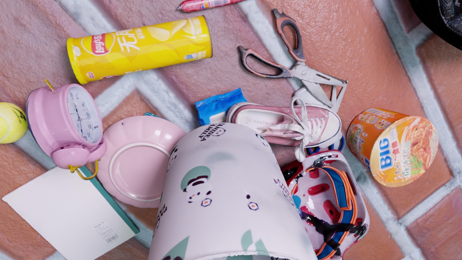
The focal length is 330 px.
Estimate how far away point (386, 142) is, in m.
0.631
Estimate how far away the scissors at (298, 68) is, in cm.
61.6
